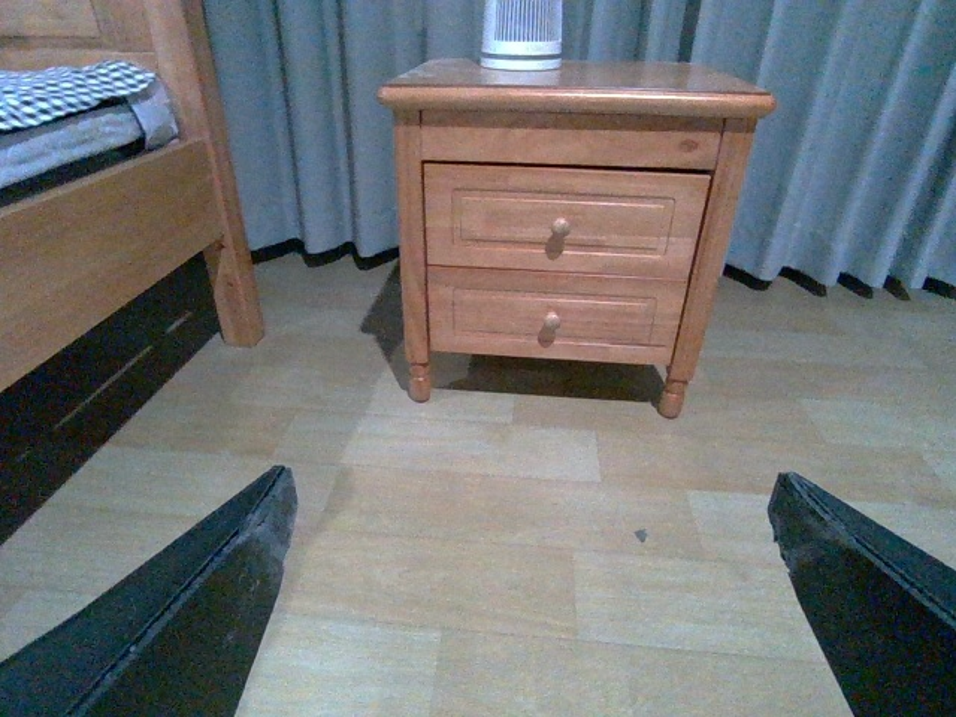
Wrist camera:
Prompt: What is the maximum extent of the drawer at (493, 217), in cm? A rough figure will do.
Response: 35cm end to end.

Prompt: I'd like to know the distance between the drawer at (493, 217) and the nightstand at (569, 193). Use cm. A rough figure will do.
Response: That's roughly 10cm.

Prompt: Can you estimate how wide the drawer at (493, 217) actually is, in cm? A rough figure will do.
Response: Around 13cm, I'd say.

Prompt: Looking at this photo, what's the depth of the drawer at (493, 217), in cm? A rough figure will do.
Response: Its depth is about 77cm.

